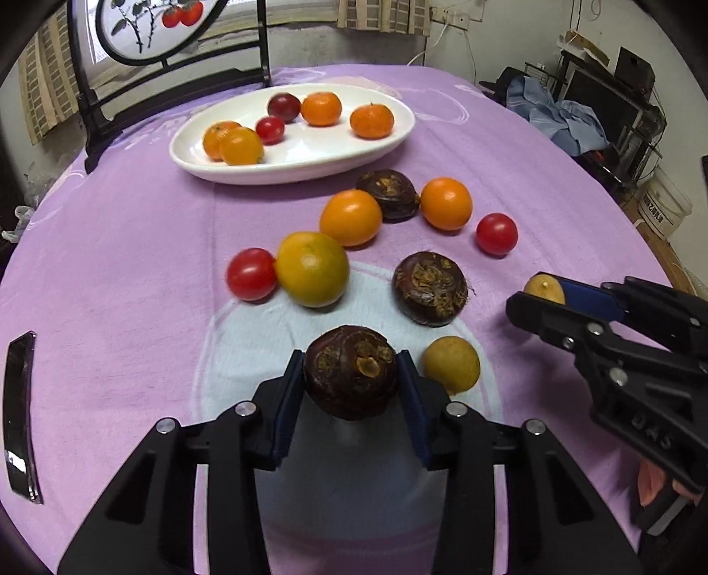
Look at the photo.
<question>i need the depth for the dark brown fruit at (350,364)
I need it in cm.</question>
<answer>10.3 centimetres</answer>
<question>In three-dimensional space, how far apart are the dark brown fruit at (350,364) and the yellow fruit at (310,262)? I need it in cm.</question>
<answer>5.1 centimetres</answer>
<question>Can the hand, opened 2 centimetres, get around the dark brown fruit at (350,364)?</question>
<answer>nope</answer>
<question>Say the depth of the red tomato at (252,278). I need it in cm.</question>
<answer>13.3 centimetres</answer>
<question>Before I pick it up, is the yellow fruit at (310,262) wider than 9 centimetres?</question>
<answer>nope</answer>
